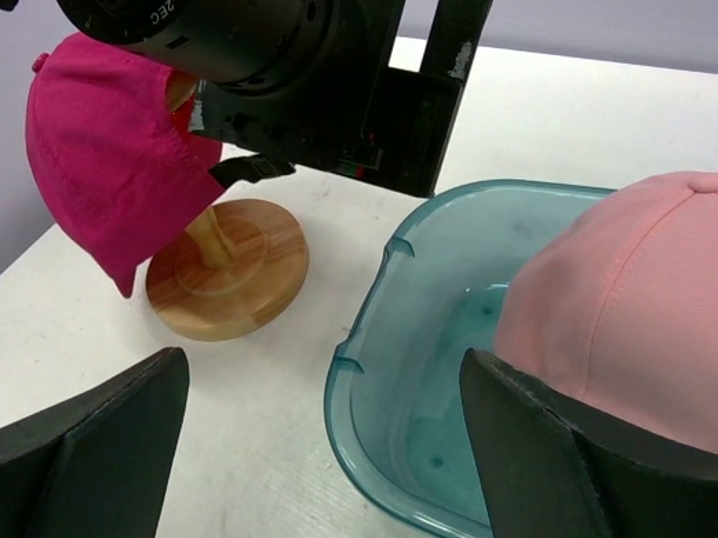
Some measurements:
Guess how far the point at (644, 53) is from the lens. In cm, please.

58

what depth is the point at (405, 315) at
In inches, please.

15

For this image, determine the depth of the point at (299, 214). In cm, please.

54

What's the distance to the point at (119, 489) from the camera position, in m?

0.10

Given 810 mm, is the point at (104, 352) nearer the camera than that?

yes

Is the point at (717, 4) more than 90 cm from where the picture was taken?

no

